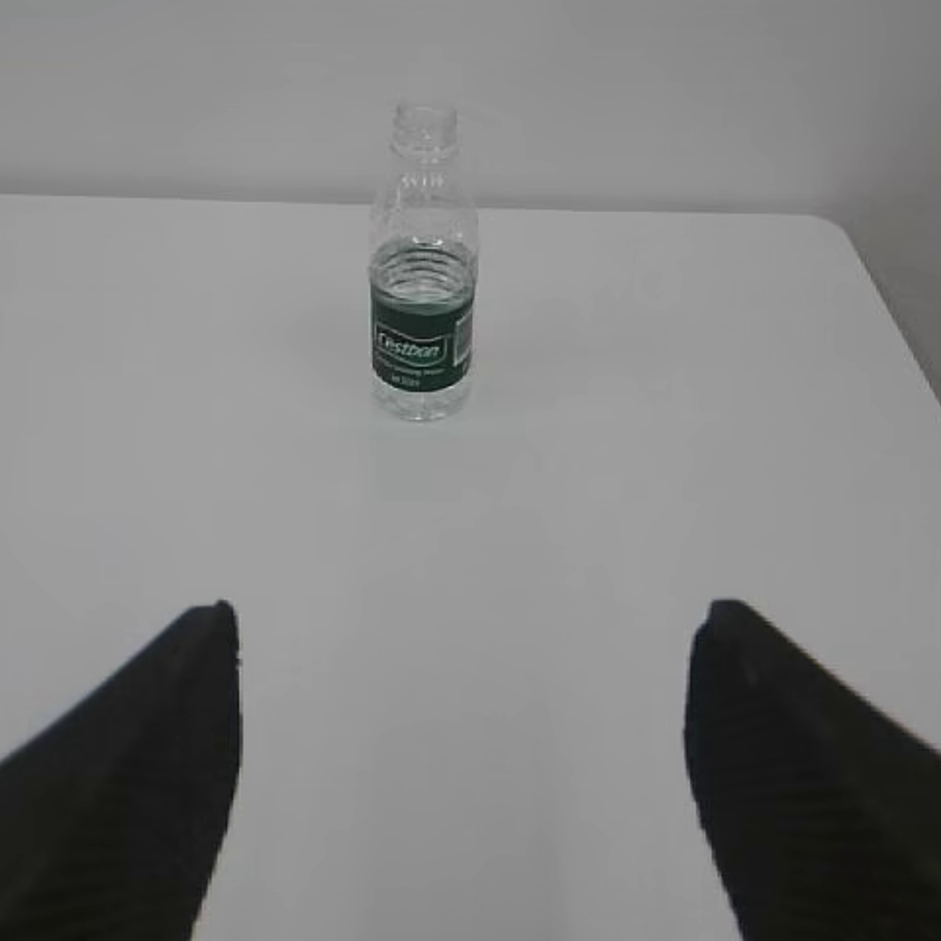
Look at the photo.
Input: Tell me the distance from the camera to the bottle at column 420, row 293. Use centimetres.
Output: Around 50.0 centimeters
Input: Quick one: is the bottle at column 420, row 293 under 4 centimeters wide?
Output: Nope
Input: What's the real length of the bottle at column 420, row 293, longest dimension in centimetres?
Output: Around 17.4 centimeters
